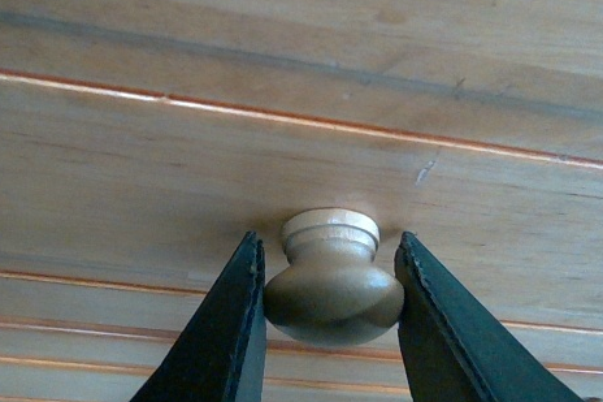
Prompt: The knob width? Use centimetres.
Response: 2.1 cm

